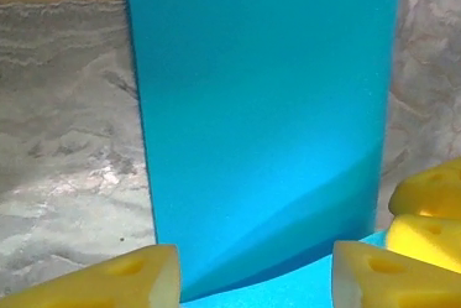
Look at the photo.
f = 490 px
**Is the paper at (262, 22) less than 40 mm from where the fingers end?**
no

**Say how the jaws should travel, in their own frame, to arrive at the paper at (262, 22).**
right 3 mm / up 30 mm / forward 57 mm

